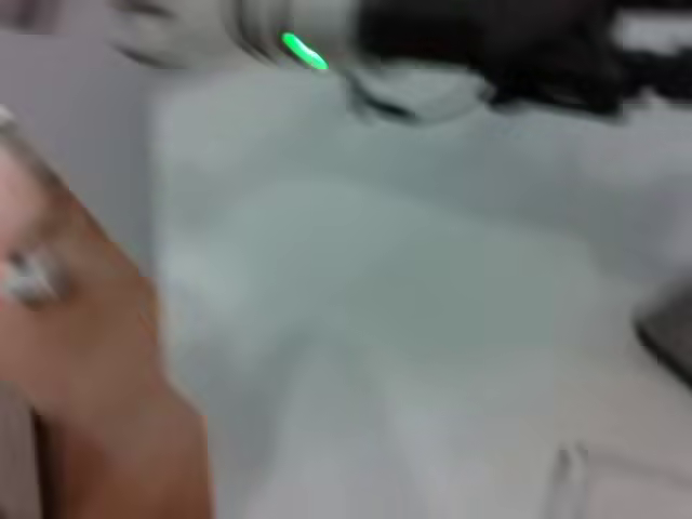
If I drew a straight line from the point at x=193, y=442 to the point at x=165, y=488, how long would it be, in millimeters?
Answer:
~90 mm
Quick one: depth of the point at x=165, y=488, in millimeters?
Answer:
Looks like 1198 mm.
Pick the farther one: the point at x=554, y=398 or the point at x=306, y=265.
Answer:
The point at x=306, y=265 is farther.
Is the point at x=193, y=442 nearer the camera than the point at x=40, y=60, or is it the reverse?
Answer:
Pretty sure it's the point at x=40, y=60.
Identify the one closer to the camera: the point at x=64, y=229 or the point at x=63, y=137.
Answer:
The point at x=63, y=137 is closest.
